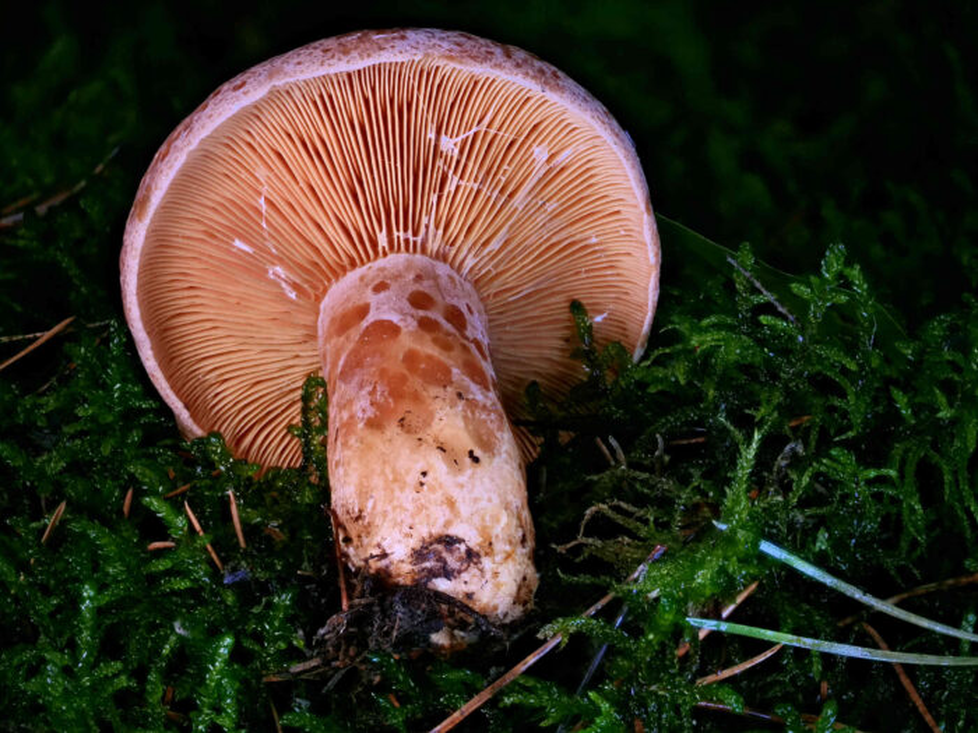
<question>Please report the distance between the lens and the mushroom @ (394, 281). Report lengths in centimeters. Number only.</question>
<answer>18.7</answer>
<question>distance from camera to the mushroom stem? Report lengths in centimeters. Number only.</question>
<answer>16.9</answer>
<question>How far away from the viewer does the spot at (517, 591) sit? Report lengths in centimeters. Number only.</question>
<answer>16.7</answer>
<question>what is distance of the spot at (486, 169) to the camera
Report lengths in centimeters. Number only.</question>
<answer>18.8</answer>
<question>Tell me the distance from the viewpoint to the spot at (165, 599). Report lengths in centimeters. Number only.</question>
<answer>16.7</answer>
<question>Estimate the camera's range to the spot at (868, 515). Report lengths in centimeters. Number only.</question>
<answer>17.0</answer>
